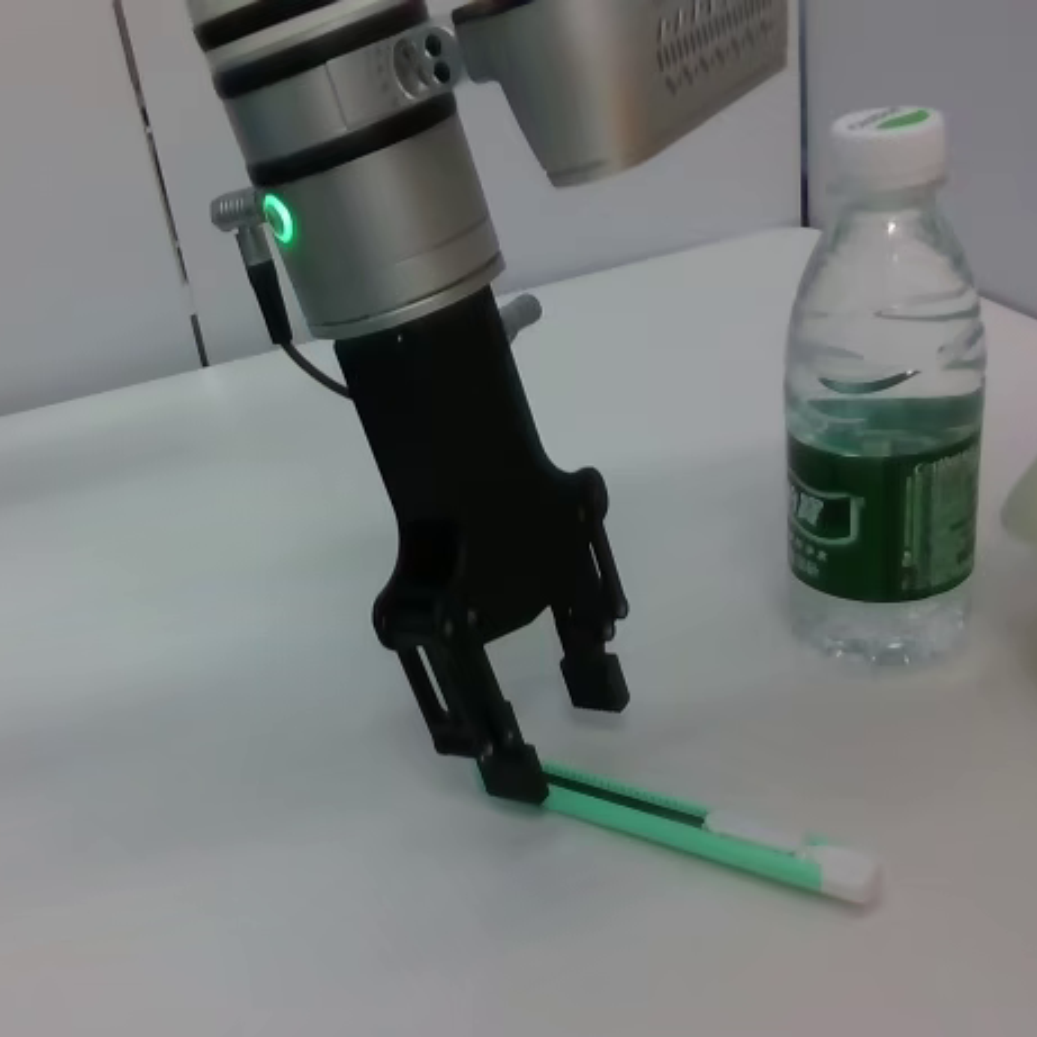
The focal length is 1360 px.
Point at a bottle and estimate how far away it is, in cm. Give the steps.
Location: (878, 406)
Edges: (885, 109), (885, 660)
Size in the image = 660 - 109 = 551 px
Real size ≈ 17.7 cm
Distance from the camera = focal length × real size / size in the image = 1360 × 17.7 / 551 = 43.7 cm
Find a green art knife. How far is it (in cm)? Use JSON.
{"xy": [687, 822], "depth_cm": 40.3}
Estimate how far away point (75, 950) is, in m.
0.409
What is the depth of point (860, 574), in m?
0.447
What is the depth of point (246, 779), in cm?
46.8
